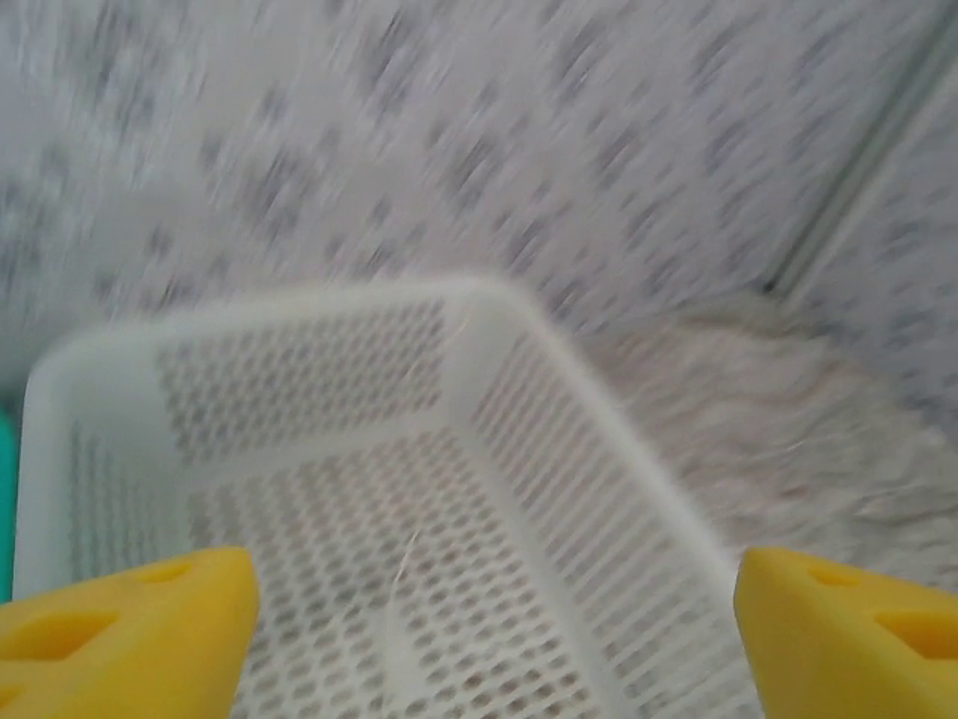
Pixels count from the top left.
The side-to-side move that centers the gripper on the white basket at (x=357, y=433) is 0.090m left.
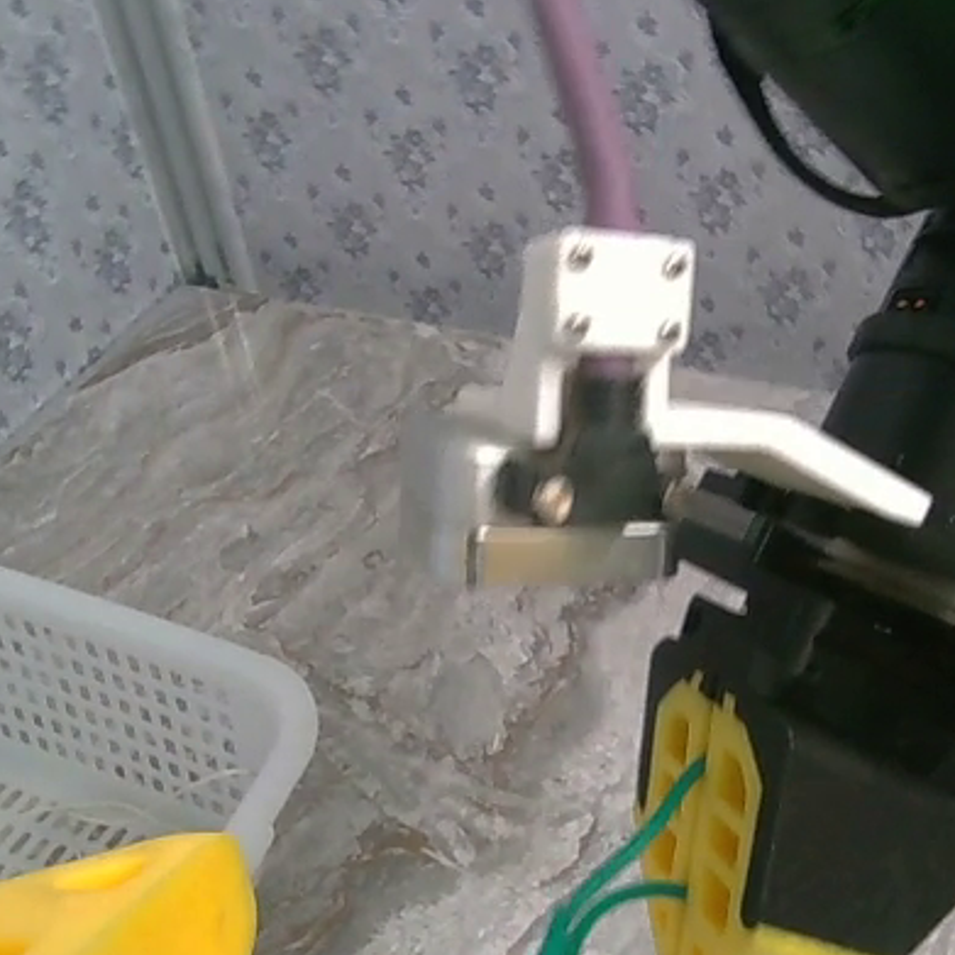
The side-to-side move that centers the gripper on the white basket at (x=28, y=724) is 0.275m left.
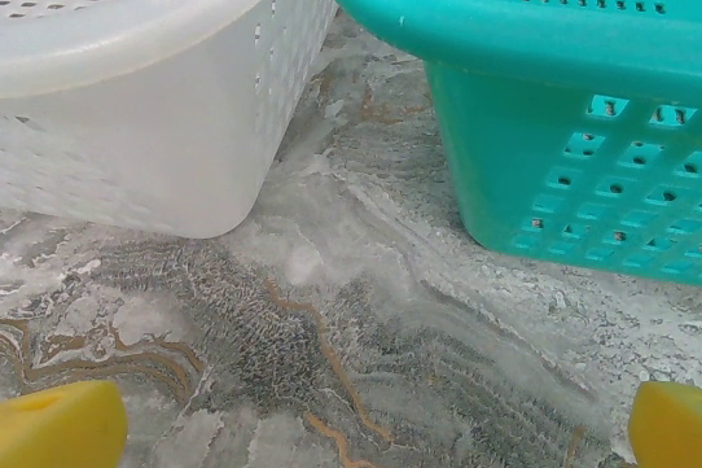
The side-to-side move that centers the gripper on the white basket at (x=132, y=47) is 0.034m left.
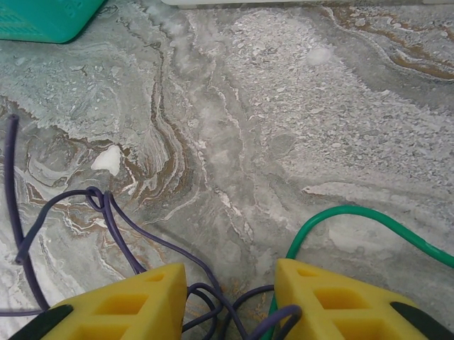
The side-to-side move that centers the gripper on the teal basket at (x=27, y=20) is 0.152m left.
